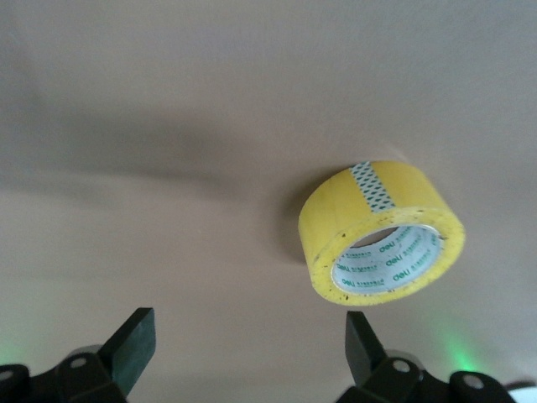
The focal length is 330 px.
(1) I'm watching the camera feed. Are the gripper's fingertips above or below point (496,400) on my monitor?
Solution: above
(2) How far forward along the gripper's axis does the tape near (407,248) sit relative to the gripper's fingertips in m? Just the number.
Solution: 0.106
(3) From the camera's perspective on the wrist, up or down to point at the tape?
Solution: up
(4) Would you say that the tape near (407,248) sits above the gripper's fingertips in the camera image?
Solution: yes
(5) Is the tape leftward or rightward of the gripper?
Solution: right
